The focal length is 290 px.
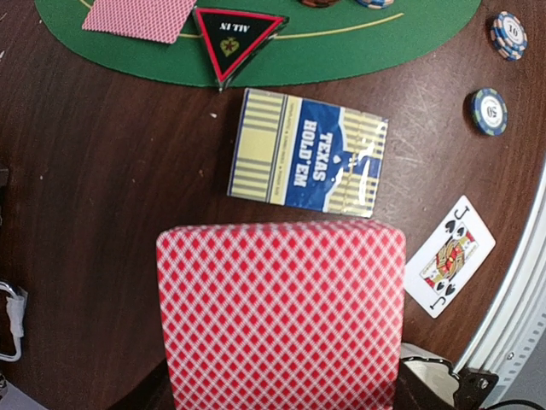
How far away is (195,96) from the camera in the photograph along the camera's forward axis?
0.576ft

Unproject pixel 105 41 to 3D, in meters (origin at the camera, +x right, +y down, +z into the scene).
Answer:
(-0.131, -0.129, 0.161)

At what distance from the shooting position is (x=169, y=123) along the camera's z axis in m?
0.18

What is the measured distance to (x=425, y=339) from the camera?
214 millimetres

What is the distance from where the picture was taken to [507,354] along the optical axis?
0.22 m

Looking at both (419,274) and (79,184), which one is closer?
(79,184)

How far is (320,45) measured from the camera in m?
0.17

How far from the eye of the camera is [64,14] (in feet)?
0.50

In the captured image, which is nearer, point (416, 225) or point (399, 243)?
point (399, 243)

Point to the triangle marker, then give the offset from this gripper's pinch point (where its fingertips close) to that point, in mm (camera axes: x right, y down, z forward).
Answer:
[235,38], offset (-30, -165, 66)

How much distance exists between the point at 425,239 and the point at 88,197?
256mm

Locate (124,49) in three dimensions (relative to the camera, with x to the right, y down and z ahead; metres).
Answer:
(-0.113, -0.119, 0.164)

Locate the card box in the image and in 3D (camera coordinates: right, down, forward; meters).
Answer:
(307,162), at (0.016, -0.030, 0.167)

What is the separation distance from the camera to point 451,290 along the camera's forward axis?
8.21 inches

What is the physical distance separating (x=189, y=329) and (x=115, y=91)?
0.18 metres

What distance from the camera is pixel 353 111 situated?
0.539ft

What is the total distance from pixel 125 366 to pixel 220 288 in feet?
0.71

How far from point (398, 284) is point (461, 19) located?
0.808 feet

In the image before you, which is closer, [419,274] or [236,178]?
[236,178]
